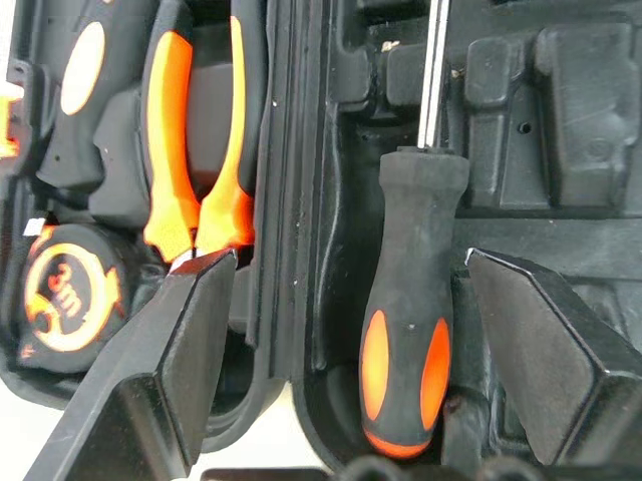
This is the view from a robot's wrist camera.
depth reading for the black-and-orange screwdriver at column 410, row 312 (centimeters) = 9.8
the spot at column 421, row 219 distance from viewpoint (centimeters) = 9.8
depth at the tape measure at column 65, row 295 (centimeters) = 15.0
